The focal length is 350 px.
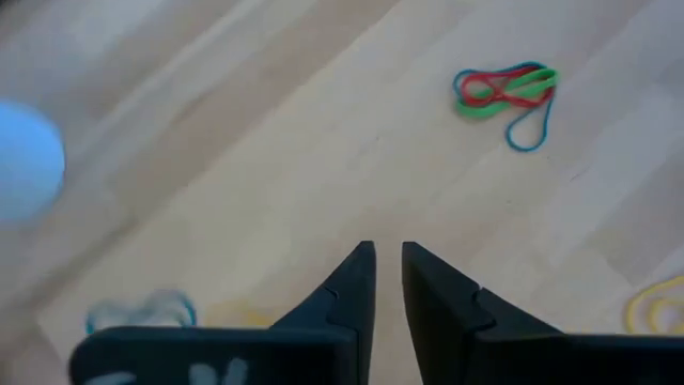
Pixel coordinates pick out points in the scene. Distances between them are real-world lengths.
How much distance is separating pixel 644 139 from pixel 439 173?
0.523 ft

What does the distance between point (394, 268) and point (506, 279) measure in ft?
0.269

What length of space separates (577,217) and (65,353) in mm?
400

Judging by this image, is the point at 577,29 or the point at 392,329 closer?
the point at 392,329

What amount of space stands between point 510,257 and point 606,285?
0.071 meters

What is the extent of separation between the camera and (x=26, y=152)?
250 millimetres

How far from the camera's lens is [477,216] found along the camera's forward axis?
0.261m

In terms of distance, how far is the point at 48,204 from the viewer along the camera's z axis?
0.276 metres

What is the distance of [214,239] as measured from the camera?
0.267 m

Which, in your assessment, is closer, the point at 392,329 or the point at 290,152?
the point at 392,329

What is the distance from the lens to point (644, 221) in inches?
10.01

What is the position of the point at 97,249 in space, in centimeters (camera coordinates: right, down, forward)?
(-19.5, 4.2, 27.0)

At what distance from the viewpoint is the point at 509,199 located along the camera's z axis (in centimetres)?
26.1

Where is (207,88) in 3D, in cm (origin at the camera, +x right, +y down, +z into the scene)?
(-11.3, -8.9, 28.4)

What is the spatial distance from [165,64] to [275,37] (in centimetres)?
9.6

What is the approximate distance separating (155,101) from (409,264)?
27.8 centimetres

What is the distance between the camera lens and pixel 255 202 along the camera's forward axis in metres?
0.270

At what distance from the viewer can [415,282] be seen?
0.086 m

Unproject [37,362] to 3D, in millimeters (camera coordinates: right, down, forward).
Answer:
(-233, 126, 260)

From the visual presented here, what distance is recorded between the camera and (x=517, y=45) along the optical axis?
277mm

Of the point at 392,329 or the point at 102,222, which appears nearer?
the point at 392,329
